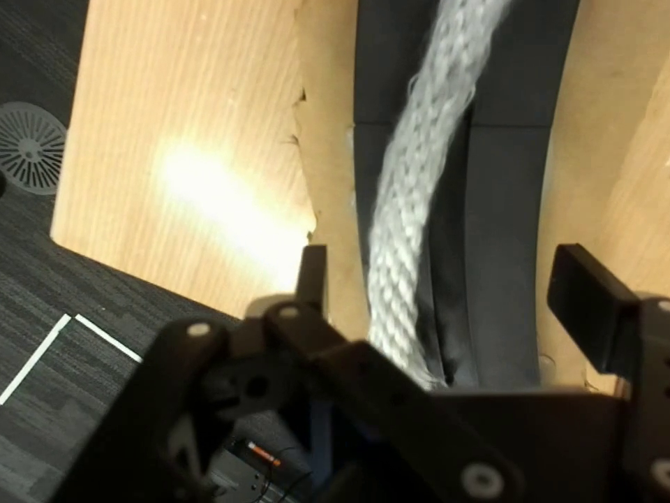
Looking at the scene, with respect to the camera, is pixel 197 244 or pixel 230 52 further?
pixel 197 244

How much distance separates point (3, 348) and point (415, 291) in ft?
5.617

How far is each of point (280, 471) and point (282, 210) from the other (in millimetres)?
1571

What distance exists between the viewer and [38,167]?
1.269 metres

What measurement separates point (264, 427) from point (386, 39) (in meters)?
1.574

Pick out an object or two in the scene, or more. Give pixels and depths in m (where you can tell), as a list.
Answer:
- black board (507, 244): 0.180 m
- rope (410, 181)

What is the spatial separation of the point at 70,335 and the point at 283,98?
1.482 m

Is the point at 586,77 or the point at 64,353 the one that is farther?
the point at 64,353

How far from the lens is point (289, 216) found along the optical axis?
0.271 meters

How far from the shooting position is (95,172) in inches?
10.88

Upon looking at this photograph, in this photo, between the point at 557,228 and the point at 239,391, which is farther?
the point at 557,228

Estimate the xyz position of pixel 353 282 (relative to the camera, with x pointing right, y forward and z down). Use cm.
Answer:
(0.8, 21.6, 1.3)

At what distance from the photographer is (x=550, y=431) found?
0.276ft

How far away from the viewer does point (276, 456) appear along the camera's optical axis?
163.4cm

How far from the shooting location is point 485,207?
175 millimetres

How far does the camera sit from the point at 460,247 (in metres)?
0.183

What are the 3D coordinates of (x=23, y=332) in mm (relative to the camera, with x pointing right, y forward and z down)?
(-892, 1514, 232)

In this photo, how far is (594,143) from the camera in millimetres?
181
